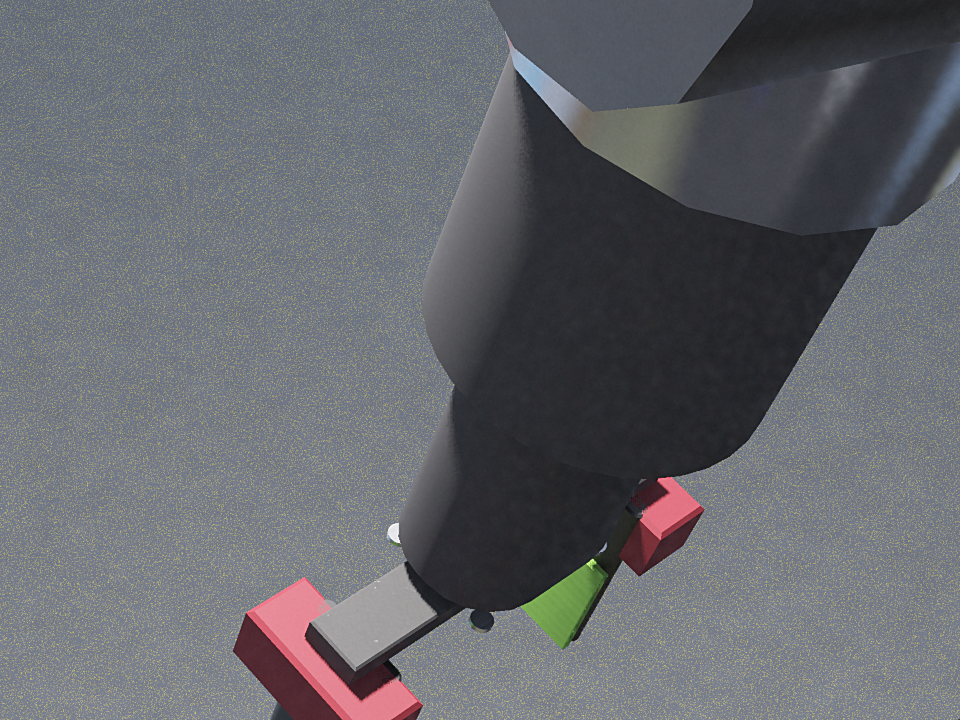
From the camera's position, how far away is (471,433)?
36.3cm

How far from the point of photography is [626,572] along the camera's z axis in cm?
232.3

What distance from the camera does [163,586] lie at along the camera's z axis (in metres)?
2.304

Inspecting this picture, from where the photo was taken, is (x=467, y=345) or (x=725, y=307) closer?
(x=725, y=307)

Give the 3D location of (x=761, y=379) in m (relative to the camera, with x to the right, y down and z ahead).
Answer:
(0.047, 0.003, 0.333)

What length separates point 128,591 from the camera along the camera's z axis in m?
2.297

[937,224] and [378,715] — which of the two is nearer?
[378,715]

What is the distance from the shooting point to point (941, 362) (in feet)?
8.871

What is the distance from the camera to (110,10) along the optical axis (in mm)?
3754

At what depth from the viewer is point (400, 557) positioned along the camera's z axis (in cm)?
234.8

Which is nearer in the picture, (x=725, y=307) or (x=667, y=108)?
(x=667, y=108)

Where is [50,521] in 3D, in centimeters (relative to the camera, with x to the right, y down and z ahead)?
(-51.3, 19.3, 241.0)

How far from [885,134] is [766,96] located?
1.9 centimetres

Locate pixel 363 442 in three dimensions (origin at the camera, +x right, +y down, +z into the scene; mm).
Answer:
(-147, 104, 2549)

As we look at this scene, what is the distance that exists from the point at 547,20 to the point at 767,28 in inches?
1.84

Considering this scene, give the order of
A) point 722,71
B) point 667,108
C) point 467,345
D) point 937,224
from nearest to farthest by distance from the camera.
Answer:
point 722,71 < point 667,108 < point 467,345 < point 937,224

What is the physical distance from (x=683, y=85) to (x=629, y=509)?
202mm

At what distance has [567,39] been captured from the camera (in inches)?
10.51

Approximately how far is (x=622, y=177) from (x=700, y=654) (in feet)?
6.383

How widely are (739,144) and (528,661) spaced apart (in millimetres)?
1945

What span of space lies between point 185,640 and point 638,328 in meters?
1.964

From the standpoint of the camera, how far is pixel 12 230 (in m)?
3.028

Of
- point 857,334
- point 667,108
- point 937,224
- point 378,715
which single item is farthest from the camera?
point 937,224
